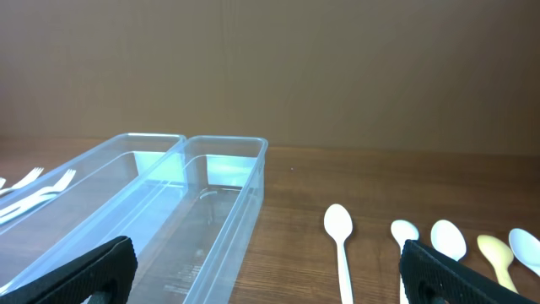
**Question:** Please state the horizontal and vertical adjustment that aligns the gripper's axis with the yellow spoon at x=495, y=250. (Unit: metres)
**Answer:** right 0.268; down 0.168

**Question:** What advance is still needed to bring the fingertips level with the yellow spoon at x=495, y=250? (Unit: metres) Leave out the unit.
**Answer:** 0.173

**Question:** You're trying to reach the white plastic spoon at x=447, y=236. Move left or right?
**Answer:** right

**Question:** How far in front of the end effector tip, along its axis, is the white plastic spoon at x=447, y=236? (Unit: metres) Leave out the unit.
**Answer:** 0.192

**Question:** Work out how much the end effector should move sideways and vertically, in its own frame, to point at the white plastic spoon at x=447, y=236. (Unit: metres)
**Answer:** right 0.223; down 0.166

